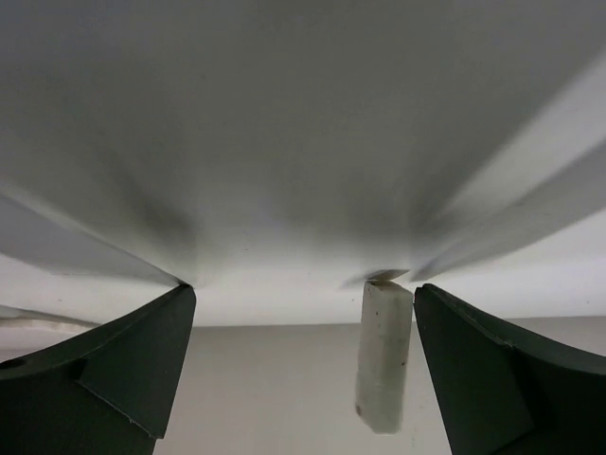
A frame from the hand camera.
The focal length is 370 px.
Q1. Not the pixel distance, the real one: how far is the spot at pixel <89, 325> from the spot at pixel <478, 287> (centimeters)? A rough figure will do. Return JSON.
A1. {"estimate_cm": 25}

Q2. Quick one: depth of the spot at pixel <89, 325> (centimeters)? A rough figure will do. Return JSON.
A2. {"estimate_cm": 26}

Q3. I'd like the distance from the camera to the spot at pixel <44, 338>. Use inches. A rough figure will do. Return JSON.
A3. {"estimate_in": 11}

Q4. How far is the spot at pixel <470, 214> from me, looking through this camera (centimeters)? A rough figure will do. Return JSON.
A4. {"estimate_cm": 8}

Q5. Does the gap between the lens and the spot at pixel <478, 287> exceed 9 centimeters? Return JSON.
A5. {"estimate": true}

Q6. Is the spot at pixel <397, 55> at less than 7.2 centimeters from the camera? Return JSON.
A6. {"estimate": true}

